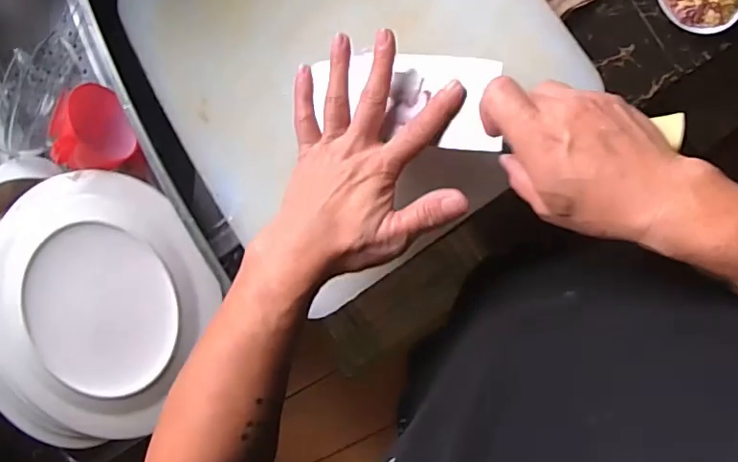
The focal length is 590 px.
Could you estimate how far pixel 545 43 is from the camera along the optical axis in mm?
435

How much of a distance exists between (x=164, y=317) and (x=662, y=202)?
42.0 cm

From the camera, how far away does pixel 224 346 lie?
0.382 metres

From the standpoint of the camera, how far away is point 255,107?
0.519 meters

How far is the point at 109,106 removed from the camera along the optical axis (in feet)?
1.848

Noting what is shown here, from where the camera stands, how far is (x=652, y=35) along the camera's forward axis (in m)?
0.448

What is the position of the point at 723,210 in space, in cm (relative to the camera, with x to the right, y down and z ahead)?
(19.3, -0.6, 28.3)

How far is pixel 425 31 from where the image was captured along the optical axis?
463 mm

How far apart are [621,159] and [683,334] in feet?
0.359

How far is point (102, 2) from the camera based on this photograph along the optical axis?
21.18 inches

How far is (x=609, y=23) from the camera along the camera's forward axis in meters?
0.453

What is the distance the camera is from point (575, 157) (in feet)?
1.023

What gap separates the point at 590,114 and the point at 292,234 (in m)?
0.205

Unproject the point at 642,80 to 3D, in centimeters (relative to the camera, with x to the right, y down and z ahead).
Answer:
(23.3, -12.8, 45.5)

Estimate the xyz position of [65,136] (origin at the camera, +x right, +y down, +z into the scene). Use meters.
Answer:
(-0.294, -0.070, 0.502)
